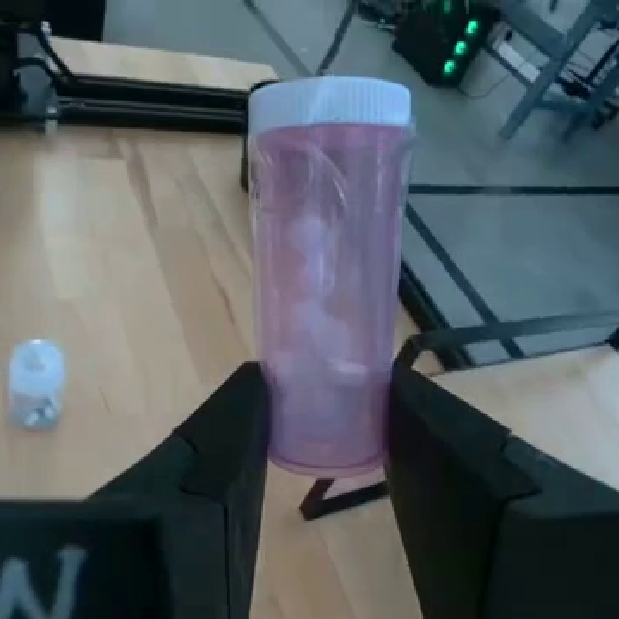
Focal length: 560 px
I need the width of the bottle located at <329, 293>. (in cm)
2.5
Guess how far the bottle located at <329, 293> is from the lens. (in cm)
9.0
